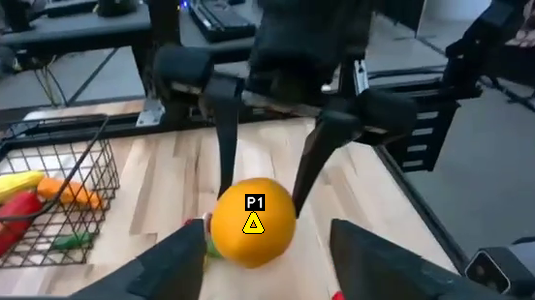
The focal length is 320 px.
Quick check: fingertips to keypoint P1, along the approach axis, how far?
64 millimeters.
